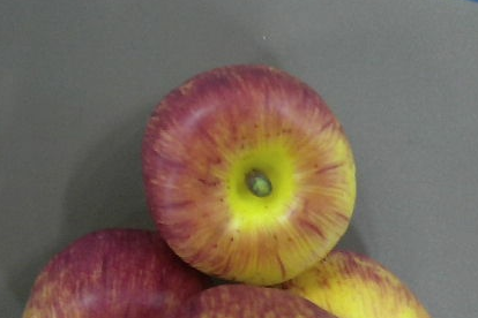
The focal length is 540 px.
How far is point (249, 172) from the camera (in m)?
0.15
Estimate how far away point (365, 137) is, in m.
0.22
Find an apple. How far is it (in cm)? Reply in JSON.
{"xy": [249, 179], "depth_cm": 15.2}
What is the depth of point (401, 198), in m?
0.22
